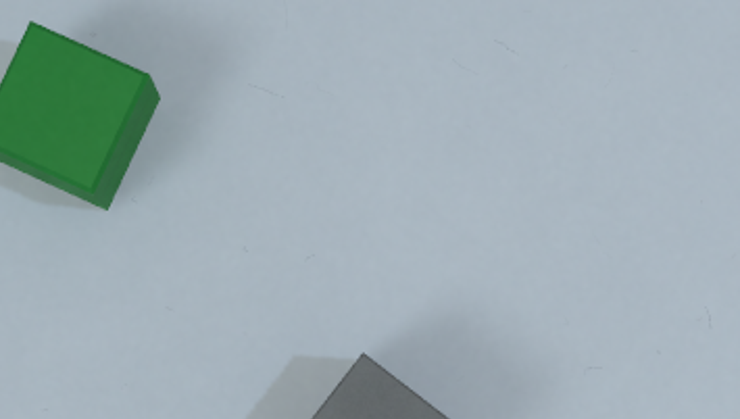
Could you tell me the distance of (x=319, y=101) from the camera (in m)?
0.561

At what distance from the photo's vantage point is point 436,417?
51.2 centimetres

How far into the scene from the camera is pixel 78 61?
524 millimetres

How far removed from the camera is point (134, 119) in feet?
1.744

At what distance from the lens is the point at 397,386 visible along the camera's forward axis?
51.3 centimetres

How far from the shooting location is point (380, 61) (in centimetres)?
56.3

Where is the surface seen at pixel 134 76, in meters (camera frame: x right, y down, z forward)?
(-0.065, -0.037, 0.523)

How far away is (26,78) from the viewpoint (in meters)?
0.523

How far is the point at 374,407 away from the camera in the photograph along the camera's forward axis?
51.2 cm

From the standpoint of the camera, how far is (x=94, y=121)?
1.711 feet

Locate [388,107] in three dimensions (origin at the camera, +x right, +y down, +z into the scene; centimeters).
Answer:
(0.5, -3.0, 56.1)

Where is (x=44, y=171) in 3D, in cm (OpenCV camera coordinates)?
(-9.0, -1.0, 52.1)
